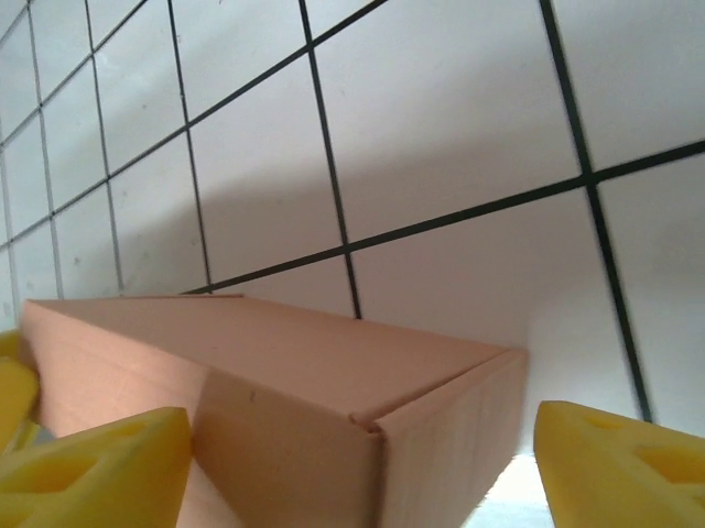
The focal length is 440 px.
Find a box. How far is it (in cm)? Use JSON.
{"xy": [297, 352], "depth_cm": 11.8}
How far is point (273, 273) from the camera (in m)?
0.224
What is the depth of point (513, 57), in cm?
15.4
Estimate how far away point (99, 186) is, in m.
0.331
